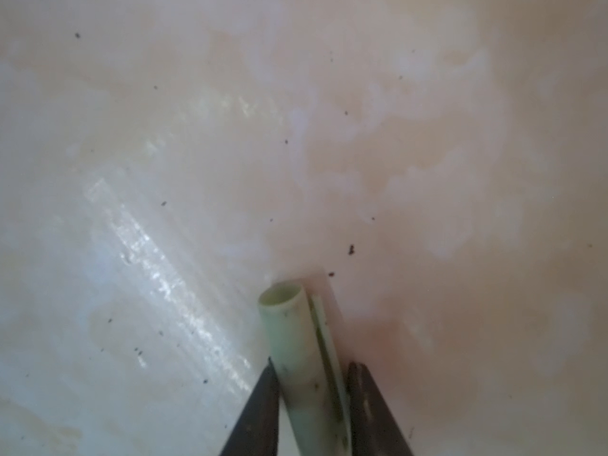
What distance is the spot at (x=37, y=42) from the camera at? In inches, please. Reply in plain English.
It's 3.1 inches away.
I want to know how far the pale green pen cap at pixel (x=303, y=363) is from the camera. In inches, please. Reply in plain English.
The depth is 3.5 inches.
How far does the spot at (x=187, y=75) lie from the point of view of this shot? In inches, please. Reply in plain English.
Its depth is about 3.2 inches.
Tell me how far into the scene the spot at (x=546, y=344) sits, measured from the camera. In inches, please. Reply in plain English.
3.8 inches.
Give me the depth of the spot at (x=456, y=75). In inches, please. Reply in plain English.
About 3.1 inches from the camera.
